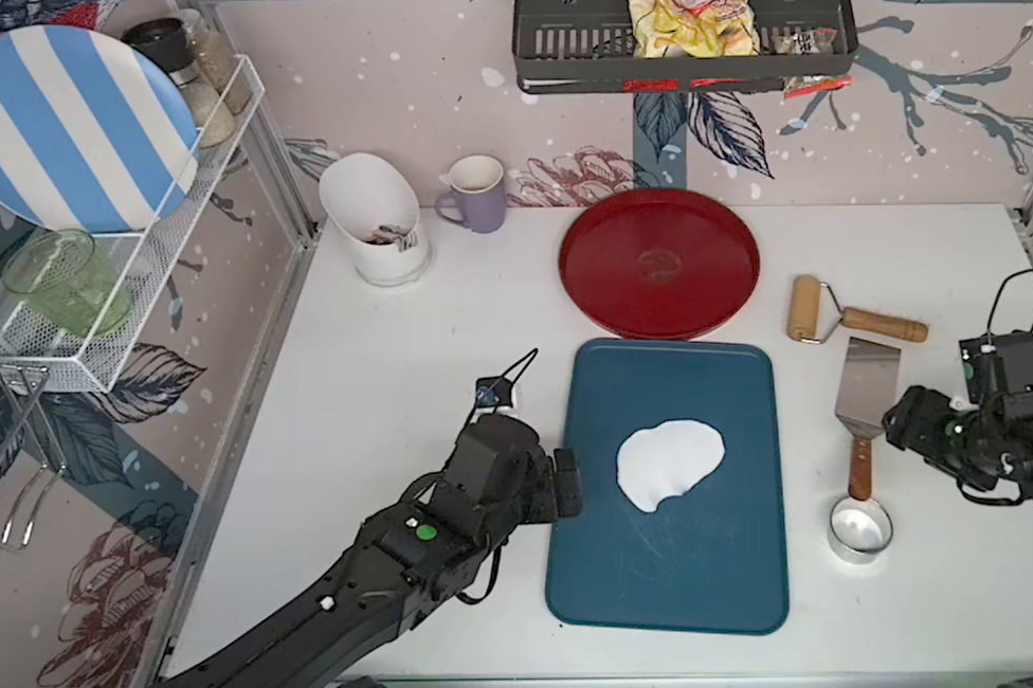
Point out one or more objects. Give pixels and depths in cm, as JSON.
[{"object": "spice jar dark lid", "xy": [170, 43], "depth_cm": 80.2}, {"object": "spice jar silver lid", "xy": [215, 60], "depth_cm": 86.9}, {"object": "green glass cup", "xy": [62, 272], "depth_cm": 71.9}, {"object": "purple mug", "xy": [475, 197], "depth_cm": 116.4}, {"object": "metal spatula wooden handle", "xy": [858, 480], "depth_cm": 85.7}, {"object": "blue striped plate", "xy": [72, 129], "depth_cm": 74.1}]
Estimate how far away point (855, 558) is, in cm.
88.2
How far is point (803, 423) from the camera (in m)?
0.99
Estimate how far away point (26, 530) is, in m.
0.63
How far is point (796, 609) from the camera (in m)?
0.85
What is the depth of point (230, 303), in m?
1.15
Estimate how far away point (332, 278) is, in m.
1.17
